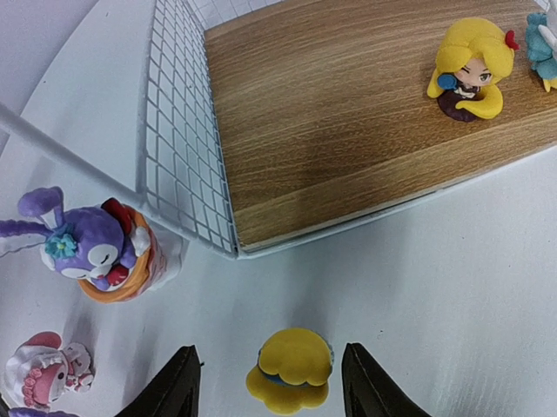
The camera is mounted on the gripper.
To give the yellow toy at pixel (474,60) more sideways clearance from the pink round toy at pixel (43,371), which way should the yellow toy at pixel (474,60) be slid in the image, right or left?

Right.

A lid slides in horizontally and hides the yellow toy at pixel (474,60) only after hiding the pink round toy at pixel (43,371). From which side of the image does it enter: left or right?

Left.

